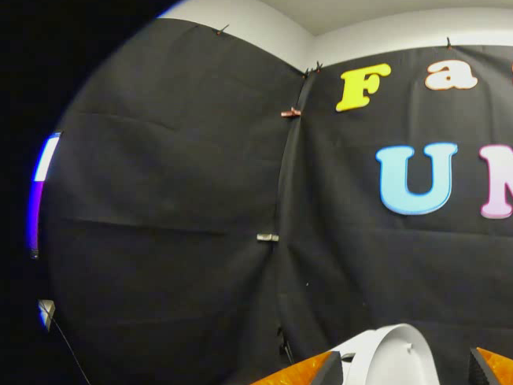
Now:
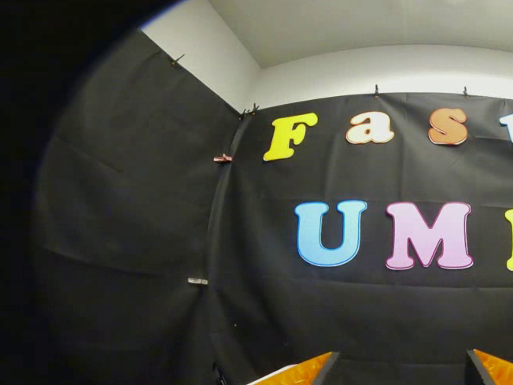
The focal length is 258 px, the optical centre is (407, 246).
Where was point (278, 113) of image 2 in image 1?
[345, 68]
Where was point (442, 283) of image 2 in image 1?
out of view
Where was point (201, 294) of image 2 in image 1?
[270, 252]
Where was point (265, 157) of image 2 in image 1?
[338, 107]
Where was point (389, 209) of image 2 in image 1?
[483, 152]
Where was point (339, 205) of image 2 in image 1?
[426, 149]
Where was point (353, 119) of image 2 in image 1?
[430, 67]
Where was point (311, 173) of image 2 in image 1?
[391, 119]
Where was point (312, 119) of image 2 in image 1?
[385, 69]
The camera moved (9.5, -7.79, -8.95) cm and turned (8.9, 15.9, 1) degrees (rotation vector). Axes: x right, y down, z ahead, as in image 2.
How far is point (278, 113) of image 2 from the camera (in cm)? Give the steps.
Match in image 1: (345, 68)
Lens distortion: too large to triangulate
Depth ~ 134.7 cm
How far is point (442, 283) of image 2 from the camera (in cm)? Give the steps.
Match in image 1: out of view, so can't triangulate
Depth ~ 98.6 cm
